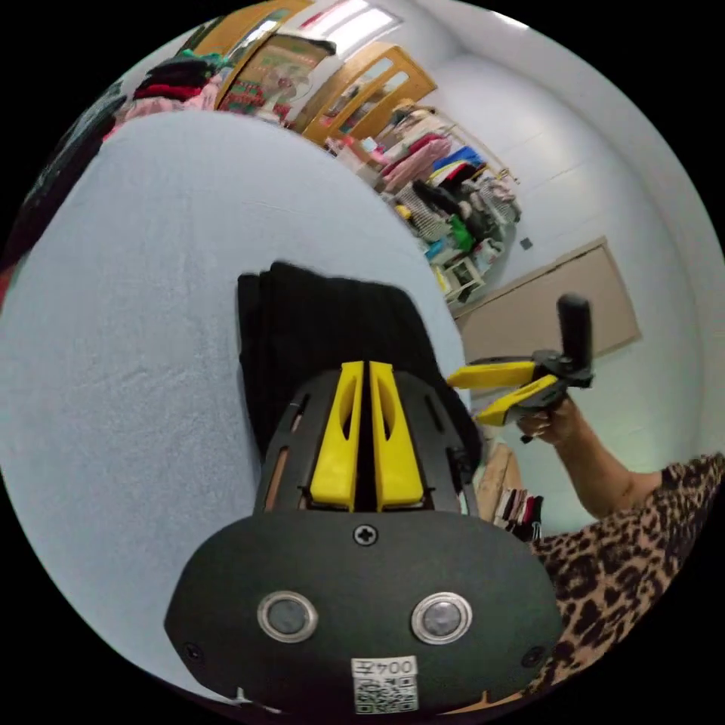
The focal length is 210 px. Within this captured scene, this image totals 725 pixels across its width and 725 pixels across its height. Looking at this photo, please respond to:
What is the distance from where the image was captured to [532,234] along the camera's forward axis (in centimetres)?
125.6

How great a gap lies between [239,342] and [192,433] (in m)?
0.087

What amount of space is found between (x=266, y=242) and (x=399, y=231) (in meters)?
0.426

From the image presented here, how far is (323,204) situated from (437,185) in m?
1.471

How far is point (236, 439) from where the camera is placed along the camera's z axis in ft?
0.474

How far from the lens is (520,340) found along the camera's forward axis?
1.559m

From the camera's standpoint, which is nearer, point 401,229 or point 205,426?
point 205,426

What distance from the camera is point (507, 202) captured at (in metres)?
1.048

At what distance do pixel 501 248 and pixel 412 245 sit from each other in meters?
1.398

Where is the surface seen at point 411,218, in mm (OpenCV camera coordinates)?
(285, -948, 1136)

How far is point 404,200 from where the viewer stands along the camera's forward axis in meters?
1.107

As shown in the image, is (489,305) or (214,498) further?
(489,305)

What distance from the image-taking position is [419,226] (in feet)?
3.805

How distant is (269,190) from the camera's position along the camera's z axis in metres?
0.242

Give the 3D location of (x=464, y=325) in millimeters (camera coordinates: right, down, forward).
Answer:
(917, -402, 1867)

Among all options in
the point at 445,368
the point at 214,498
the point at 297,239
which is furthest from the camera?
the point at 445,368

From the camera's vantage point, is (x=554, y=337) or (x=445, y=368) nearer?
(x=445, y=368)

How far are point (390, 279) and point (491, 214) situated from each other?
57.92 inches

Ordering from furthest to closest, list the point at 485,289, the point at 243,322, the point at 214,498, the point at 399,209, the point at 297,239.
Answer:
the point at 485,289 → the point at 399,209 → the point at 297,239 → the point at 243,322 → the point at 214,498

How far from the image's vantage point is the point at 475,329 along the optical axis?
1.808m

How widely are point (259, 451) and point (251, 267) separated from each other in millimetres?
184

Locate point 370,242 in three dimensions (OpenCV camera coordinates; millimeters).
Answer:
(7, -254, 385)

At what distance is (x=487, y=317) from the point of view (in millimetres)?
1714
